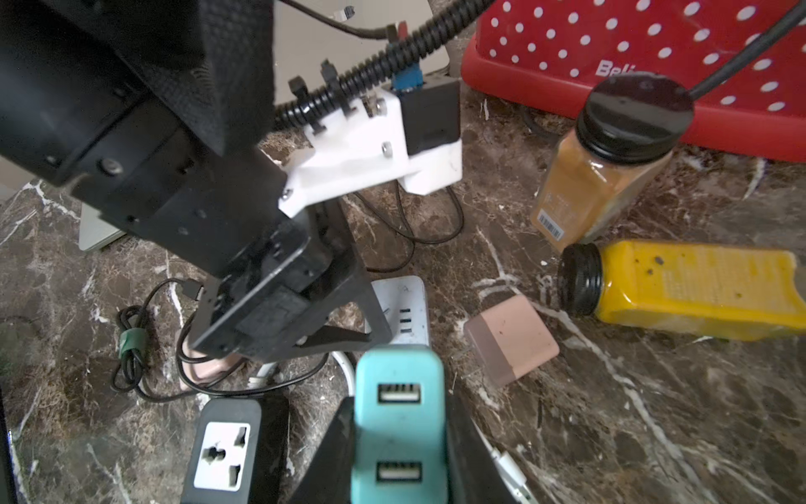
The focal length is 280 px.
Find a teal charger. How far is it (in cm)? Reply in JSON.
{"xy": [399, 463], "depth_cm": 7.7}
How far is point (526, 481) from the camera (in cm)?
16.6
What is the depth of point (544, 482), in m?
0.17
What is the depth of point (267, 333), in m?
0.12
